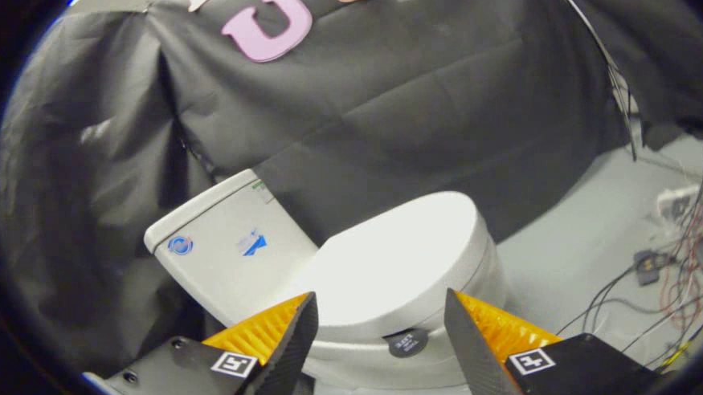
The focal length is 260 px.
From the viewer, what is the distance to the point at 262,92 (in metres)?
0.766

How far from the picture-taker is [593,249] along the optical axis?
468mm

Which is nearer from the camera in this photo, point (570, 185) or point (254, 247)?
point (254, 247)

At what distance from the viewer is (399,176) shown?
2.532 ft

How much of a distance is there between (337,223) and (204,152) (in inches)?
22.47

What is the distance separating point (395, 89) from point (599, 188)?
832 mm

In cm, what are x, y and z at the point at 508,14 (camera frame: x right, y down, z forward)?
(45.1, -65.2, 50.0)

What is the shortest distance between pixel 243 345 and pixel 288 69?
0.837m

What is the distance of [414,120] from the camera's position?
2.299 feet

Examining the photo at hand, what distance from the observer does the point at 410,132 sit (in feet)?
2.353

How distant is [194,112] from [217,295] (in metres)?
0.771

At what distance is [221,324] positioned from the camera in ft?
1.872

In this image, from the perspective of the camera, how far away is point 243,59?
0.735 metres

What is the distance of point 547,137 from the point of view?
25.35 inches

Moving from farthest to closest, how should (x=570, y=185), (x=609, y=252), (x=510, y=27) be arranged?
(x=570, y=185), (x=510, y=27), (x=609, y=252)

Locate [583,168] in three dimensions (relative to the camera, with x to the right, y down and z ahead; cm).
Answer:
(85.5, -12.4, 69.3)

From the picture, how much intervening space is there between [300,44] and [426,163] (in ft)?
1.907

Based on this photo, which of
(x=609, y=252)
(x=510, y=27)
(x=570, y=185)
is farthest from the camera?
(x=570, y=185)

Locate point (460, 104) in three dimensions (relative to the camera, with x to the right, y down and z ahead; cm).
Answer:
(30.3, -30.5, 65.9)

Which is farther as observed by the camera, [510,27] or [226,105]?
[226,105]

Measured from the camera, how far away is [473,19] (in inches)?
21.30

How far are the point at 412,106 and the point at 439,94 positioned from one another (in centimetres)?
8.9

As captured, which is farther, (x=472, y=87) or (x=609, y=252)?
(x=472, y=87)
